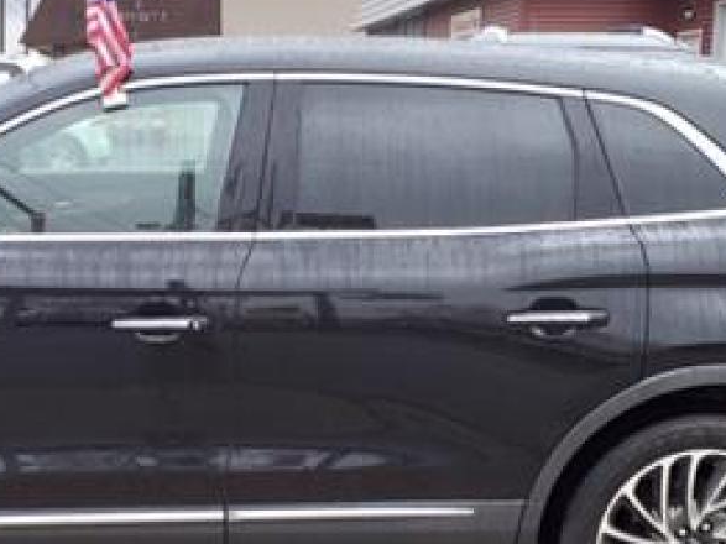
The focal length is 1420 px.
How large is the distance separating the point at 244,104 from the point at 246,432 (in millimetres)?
922

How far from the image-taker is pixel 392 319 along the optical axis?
3939 mm

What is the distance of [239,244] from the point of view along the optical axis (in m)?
3.94

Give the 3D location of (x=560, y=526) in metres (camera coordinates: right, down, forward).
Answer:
(0.57, 0.74, 4.20)

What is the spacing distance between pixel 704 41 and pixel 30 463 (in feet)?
65.1

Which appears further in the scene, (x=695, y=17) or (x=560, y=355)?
(x=695, y=17)

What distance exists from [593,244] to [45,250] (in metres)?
1.51

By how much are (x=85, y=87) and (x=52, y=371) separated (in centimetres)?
81

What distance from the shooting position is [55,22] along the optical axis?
53.7 meters

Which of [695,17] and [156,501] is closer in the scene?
[156,501]

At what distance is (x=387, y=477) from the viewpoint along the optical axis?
13.2 ft

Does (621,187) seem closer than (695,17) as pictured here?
Yes

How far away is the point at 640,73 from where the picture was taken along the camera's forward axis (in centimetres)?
427

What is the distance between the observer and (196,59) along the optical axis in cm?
411

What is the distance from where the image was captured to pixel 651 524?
4108mm

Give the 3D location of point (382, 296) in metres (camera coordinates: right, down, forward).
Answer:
(0.05, 0.07, 3.94)

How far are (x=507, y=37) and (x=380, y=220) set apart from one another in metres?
1.12

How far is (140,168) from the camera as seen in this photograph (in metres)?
4.03

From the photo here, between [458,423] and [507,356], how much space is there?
0.75ft

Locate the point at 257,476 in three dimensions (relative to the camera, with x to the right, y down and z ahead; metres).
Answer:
(-0.29, 0.57, 3.94)

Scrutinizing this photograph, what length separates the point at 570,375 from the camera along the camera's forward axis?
401 centimetres
